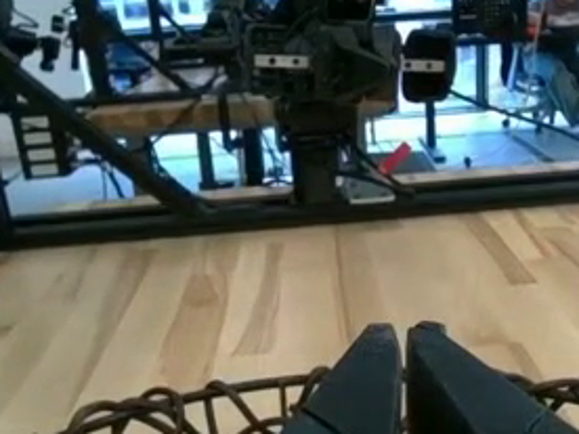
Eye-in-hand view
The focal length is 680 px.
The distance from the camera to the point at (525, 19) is 424 cm.
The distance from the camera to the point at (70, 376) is 49 cm.
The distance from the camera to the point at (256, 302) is 58 cm.
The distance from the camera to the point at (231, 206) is 78 cm.
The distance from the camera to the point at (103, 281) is 65 cm.
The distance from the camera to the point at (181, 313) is 57 cm.
